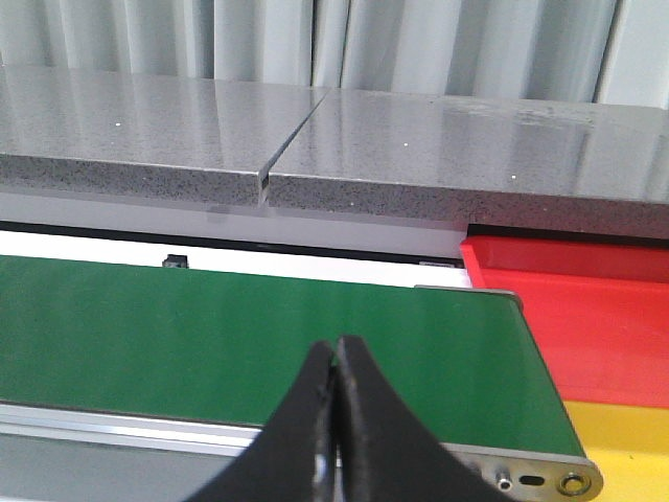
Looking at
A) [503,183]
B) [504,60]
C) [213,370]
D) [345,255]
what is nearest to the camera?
[213,370]

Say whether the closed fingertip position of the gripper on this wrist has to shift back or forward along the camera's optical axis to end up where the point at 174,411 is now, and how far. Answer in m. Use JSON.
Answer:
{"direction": "forward", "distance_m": 0.148}

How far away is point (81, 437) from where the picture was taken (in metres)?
0.268

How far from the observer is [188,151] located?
1.958 feet

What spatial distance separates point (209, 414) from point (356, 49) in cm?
93.5

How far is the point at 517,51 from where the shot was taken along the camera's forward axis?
1.056 m

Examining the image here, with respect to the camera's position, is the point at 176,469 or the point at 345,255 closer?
the point at 176,469

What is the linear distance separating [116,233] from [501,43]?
33.38 inches

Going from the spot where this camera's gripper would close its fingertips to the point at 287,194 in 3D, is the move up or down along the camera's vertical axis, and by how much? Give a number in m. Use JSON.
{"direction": "up", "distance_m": 0.079}

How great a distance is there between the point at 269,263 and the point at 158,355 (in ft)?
0.857

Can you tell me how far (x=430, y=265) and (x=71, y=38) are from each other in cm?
98.3

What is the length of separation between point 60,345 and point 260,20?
916 millimetres

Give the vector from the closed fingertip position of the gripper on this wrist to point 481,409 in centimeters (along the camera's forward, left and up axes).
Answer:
(16.0, -7.7, -5.9)

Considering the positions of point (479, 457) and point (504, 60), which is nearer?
point (479, 457)

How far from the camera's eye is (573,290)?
534 millimetres

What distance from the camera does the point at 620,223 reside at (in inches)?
20.51

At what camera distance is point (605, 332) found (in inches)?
18.38

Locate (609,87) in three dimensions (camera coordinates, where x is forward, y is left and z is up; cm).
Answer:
(105.4, -56.6, 30.7)

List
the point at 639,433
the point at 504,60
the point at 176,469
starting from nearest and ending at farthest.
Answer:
the point at 176,469 → the point at 639,433 → the point at 504,60

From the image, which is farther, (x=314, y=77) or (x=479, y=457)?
(x=314, y=77)

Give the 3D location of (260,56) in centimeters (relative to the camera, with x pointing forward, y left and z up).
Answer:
(109.6, 14.9, 38.6)

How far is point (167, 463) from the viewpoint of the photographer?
0.887 feet

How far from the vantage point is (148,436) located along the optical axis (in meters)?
0.264

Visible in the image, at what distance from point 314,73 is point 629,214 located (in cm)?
75.0

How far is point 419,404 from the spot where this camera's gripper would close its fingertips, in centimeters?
17.6

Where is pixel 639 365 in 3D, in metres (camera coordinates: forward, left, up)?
(0.423, -0.251, -0.103)

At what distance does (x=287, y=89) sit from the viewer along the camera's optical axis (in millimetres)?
1040
